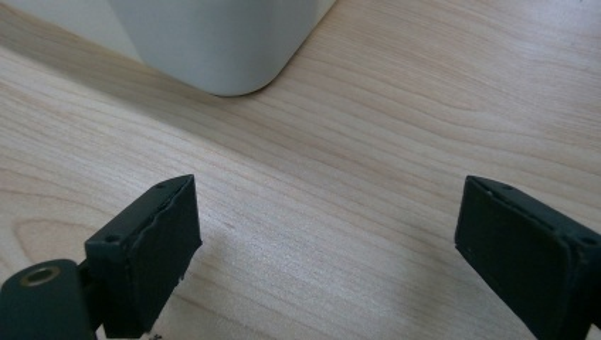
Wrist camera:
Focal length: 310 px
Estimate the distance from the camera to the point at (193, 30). Close to 4.1 inches.
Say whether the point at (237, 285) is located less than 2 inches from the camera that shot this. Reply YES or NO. NO
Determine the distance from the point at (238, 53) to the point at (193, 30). Around 0.7 inches, point to point.
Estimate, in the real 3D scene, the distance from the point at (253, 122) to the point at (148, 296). I get 3.3 inches.
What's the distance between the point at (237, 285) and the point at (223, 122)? Roughly 2.7 inches.
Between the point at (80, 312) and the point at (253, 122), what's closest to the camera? Looks like the point at (80, 312).
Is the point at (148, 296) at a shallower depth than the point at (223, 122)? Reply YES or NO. YES
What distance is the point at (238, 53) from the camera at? About 4.5 inches.
